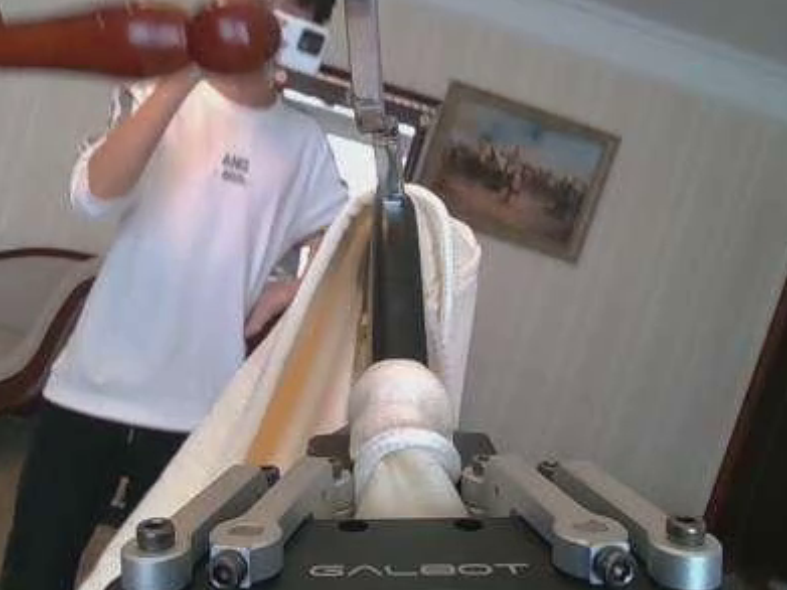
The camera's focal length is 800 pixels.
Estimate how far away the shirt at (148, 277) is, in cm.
140.5
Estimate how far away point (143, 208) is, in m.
1.362
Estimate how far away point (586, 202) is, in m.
3.563
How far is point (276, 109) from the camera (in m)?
1.470
